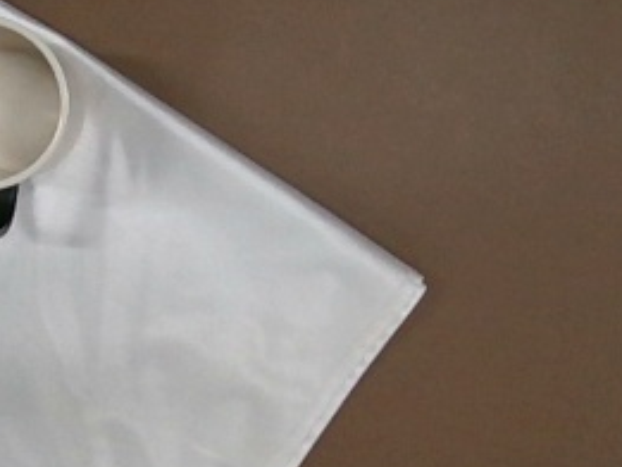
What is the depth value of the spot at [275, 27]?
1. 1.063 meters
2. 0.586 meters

2

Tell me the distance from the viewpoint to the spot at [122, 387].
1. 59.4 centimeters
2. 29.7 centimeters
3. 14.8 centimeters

1

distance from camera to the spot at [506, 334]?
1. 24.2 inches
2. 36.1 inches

1

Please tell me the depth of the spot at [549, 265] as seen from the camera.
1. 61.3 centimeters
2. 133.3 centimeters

1

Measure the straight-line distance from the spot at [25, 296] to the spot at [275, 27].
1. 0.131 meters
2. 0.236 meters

2

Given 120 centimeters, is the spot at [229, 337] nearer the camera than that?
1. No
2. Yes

2

